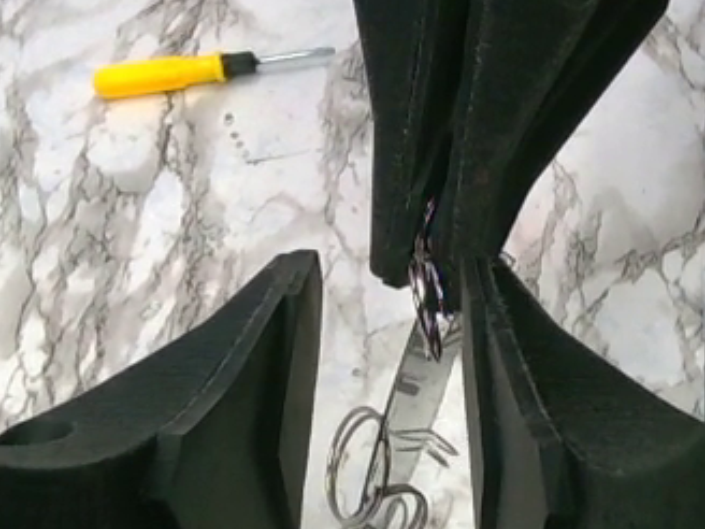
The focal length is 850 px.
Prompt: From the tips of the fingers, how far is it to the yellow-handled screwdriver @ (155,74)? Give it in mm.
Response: About 394 millimetres.

